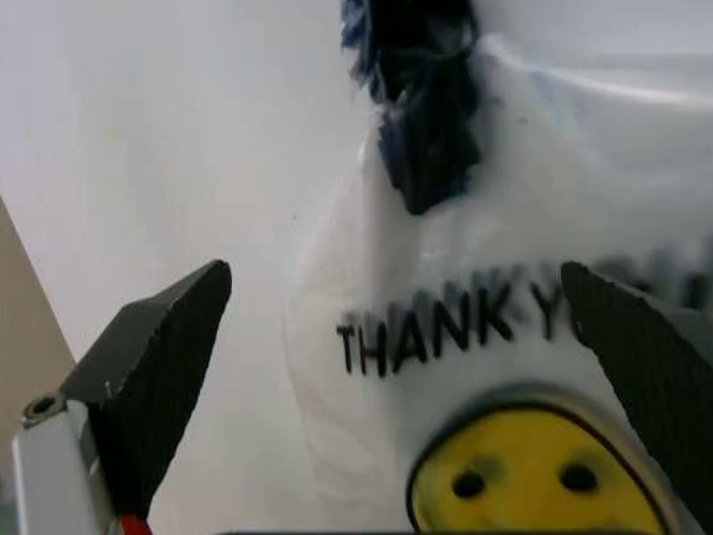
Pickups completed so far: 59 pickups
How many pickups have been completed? 59 pickups
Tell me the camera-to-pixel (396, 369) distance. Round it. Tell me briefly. Relative to the camera, pixel (396, 369) sits at a depth of 9 inches.
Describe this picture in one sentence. A gripper with two dark, ridged fingers is over a clear plastic bag printed with thank-you lettering and a smiley face, lying on a white surface next to a crumpled dark blue item.
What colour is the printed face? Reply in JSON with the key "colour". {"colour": "yellow"}
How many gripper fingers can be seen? There are two gripper fingers in view.
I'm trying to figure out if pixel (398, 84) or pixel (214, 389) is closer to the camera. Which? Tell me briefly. Weighing pixel (398, 84) against pixel (214, 389) for camera distance, the nearer is pixel (398, 84).
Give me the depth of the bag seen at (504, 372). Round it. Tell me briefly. The estimated depth of the bag seen at (504, 372) from the camera is 8 inches.
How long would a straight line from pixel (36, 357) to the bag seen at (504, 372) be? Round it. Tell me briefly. As the crow flies, pixel (36, 357) to the bag seen at (504, 372) is 77 inches.
